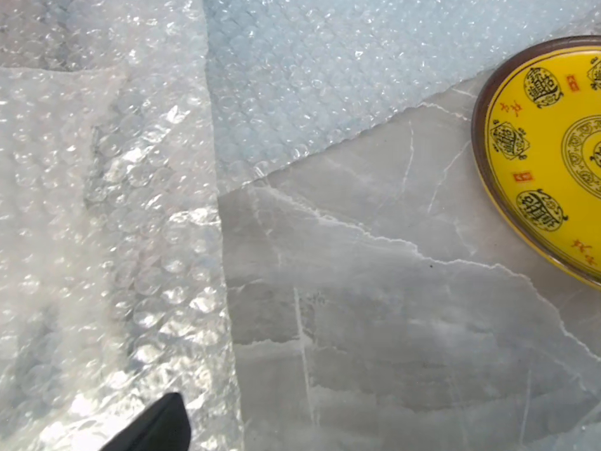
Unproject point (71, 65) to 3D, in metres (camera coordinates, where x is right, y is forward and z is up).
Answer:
(-0.104, 0.225, 0.072)

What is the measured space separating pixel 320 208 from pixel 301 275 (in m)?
0.034

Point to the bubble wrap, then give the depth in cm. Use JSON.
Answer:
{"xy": [0, 195], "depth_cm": 19.7}

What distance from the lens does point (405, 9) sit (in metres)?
0.250

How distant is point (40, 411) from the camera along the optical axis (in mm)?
174

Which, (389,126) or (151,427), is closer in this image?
(151,427)

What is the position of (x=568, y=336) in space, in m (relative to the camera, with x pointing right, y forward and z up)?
(0.109, 0.160, -0.043)

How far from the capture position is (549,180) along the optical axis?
19.0 cm

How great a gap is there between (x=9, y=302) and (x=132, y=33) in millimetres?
118

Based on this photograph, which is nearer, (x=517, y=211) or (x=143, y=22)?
(x=517, y=211)

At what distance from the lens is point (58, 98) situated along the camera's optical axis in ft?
0.699

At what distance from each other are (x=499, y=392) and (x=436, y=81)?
0.511 feet

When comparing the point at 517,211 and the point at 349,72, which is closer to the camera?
the point at 517,211

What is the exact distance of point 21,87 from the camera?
0.218m

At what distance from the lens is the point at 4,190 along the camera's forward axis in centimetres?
19.8

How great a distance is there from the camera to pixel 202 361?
166mm

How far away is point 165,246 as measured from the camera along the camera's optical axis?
7.08 inches

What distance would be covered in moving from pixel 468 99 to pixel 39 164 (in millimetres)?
206
